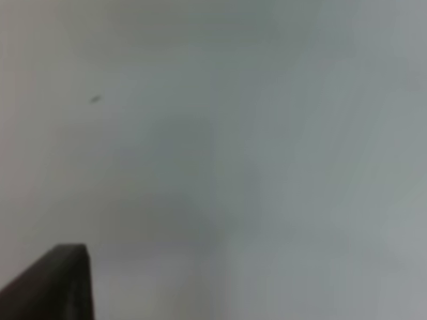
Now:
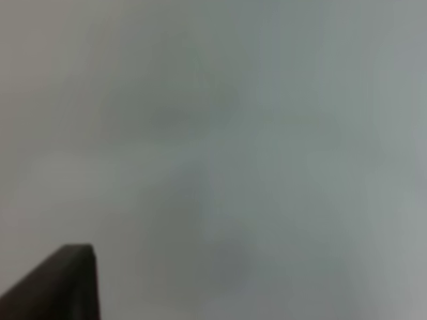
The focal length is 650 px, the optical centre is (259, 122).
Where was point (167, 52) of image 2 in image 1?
[131, 232]
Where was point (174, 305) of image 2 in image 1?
out of view
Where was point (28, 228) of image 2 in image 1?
out of view
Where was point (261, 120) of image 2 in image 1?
[242, 301]
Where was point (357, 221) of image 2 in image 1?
out of view
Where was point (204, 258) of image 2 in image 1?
out of view
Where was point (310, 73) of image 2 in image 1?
[292, 241]
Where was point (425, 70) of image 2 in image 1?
[419, 228]
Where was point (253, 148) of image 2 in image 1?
out of view
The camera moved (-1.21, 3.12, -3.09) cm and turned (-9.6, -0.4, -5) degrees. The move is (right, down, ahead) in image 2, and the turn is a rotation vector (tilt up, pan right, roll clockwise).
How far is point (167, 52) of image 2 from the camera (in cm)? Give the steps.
Same point in image 1: (131, 232)
Lens distortion: small
With the camera's turn undone = (131, 232) rotated by (9.6, 0.4, 5) degrees = (133, 111)
Shift in y = 111 − 52 = 59 px
Pixels from centre = 111 − 122 = -11 px
Depth = (focal length × move down − pixels from centre × move ahead) / shift = (650 × 3.12 − (-11) × (-3.09)) / 59 = (2028 − 33.99) / 59 = 1994.01 / 59 = 33.8 cm
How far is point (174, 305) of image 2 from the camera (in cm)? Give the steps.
Same point in image 1: out of view, so can't triangulate
Depth ≈ 33.1 cm
